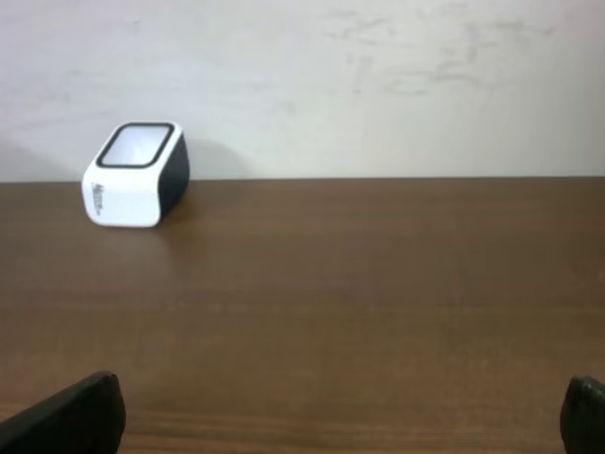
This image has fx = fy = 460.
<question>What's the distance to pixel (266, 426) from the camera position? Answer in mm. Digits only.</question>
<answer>288</answer>
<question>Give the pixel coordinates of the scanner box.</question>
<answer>(136, 174)</answer>
